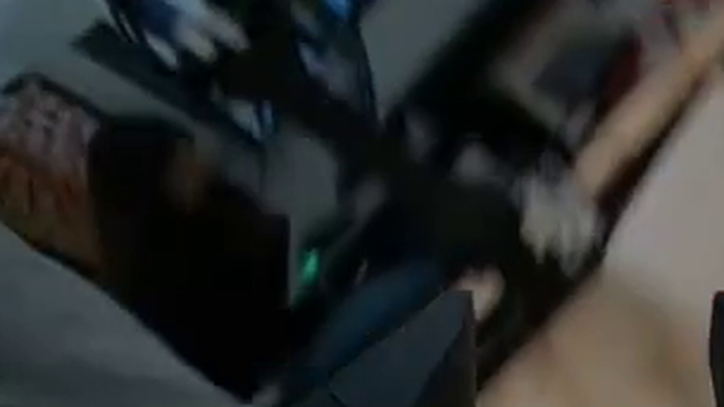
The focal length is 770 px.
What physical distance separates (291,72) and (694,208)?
334 mm

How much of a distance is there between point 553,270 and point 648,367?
0.518 ft

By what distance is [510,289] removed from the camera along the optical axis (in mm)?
728

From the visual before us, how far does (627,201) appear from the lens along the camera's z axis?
73.6 cm

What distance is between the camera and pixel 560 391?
2.198ft

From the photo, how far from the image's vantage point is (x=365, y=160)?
0.64 meters

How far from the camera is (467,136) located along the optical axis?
1.17 meters

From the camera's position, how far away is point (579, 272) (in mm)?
724

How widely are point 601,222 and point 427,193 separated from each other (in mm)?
192

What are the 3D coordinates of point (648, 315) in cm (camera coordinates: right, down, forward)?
(24.4, 9.6, 62.9)

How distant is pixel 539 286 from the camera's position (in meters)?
0.73

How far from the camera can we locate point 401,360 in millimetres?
83

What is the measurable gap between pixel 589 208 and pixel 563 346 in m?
0.15

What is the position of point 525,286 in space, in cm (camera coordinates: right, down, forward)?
(15.6, 8.0, 72.5)

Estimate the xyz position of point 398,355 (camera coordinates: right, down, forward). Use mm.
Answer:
(4, 16, 85)

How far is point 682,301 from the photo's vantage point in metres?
0.55
